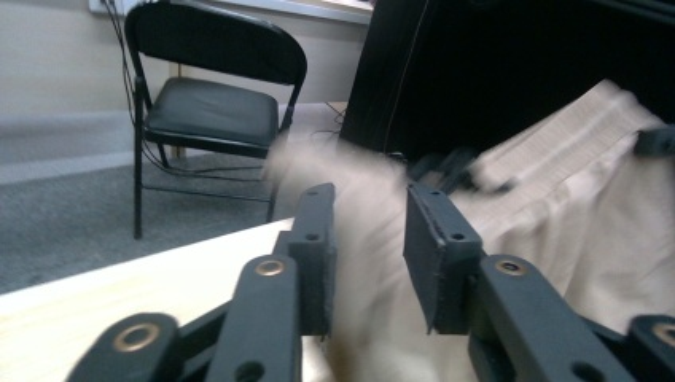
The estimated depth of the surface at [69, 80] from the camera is 116.4 centimetres.
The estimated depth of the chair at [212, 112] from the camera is 111.0 centimetres.
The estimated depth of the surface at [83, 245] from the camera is 107.8 centimetres.
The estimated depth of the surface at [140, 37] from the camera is 82.9 centimetres.
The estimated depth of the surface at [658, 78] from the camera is 99.2 centimetres.
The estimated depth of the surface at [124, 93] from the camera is 128.5 centimetres.
